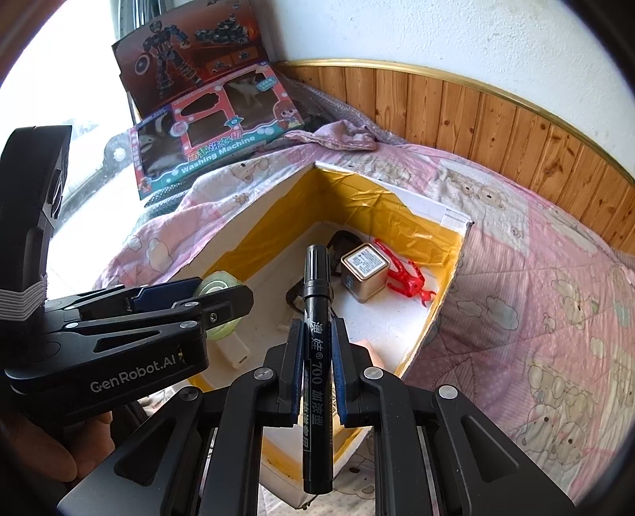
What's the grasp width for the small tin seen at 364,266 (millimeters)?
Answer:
Around 62 mm across.
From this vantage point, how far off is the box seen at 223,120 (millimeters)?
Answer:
Close to 552 mm.
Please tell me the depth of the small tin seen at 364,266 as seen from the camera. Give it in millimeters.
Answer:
The camera is 287 mm from the small tin seen at 364,266.
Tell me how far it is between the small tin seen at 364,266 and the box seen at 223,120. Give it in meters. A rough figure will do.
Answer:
Roughly 0.56 m in a straight line.
